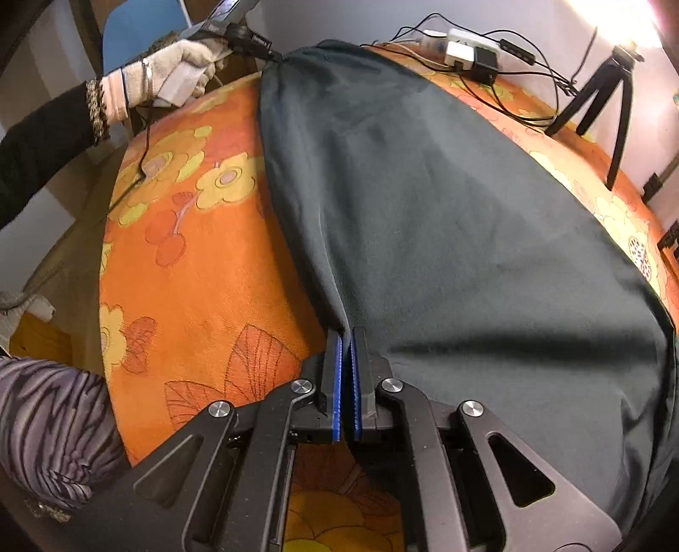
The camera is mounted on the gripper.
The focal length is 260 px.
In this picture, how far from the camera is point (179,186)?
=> 18.4cm
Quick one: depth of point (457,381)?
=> 10.7cm
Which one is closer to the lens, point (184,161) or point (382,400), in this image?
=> point (382,400)
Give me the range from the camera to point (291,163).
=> 16.7cm
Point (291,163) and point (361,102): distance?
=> 10.7cm
